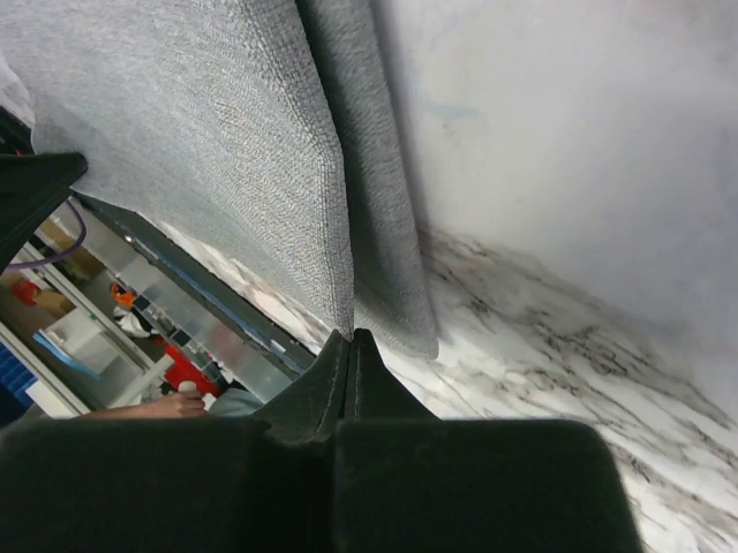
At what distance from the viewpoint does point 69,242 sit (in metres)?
2.313

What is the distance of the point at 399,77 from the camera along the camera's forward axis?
9.4 centimetres

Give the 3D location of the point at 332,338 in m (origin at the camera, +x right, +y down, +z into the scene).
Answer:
(-0.012, 0.018, 0.136)

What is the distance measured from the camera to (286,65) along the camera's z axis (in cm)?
9.4

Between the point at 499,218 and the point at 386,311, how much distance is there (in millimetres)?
69

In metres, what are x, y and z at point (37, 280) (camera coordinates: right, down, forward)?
(-1.661, 0.008, 2.220)

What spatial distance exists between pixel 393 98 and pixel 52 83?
0.695ft

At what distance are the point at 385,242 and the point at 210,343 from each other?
67.5 centimetres

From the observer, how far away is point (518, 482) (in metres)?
0.031

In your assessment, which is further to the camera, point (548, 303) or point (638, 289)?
point (548, 303)

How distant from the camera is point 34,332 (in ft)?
6.953

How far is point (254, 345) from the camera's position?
43.3 centimetres

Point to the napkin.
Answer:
[209,138]

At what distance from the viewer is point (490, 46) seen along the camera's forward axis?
7.7 centimetres

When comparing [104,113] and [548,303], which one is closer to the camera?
[548,303]

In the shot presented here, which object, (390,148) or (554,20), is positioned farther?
(390,148)

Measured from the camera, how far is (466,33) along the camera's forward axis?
0.078 meters

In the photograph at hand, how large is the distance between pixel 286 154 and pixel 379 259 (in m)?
0.042
